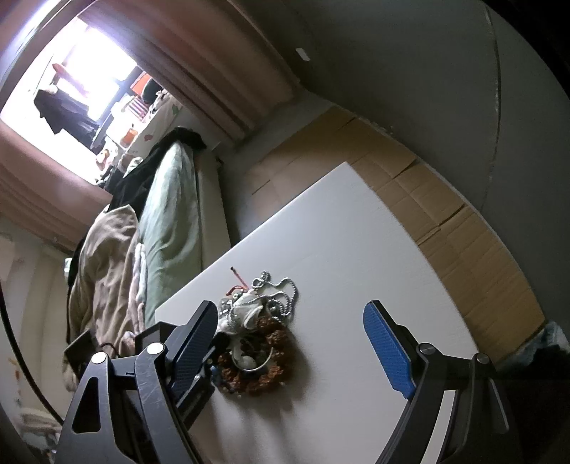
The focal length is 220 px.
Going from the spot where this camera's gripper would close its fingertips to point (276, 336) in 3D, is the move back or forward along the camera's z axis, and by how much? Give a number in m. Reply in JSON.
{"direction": "forward", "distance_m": 0.060}

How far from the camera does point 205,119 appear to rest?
1.170 metres

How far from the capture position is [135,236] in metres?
0.578

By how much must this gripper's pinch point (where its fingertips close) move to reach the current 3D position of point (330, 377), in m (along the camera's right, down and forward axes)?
(0.036, 0.079, 0.037)

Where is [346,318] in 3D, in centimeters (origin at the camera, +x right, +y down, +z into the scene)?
(5.1, 6.4, 18.1)

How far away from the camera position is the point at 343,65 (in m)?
0.606

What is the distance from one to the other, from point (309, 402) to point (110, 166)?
2.432m

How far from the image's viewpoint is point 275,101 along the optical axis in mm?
1268

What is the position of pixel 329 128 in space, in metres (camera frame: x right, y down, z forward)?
(0.210, -0.594, 0.984)

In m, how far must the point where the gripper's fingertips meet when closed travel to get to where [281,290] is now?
0.105

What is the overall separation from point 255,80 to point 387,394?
1.553 metres

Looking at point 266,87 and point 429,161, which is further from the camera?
point 266,87

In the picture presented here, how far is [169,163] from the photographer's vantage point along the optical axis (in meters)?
0.834

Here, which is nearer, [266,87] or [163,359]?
[163,359]

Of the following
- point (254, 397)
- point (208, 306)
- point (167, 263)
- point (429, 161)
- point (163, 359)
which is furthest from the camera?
point (429, 161)

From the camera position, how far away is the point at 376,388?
0.460ft

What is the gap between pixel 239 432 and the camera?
0.593ft

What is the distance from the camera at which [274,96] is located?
1232mm

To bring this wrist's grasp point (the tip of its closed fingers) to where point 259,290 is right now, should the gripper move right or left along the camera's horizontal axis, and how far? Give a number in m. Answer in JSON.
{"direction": "left", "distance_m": 0.034}

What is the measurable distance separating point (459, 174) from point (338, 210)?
0.538 metres

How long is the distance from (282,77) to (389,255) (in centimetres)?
146.4

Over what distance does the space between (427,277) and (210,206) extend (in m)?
0.898

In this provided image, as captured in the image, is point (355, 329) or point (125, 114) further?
point (125, 114)

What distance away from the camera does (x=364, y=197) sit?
0.215 meters

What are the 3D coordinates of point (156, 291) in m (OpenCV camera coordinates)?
(-0.306, 0.106, 0.435)

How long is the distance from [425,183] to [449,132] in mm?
233

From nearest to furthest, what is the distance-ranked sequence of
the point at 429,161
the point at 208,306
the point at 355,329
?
the point at 208,306 → the point at 355,329 → the point at 429,161
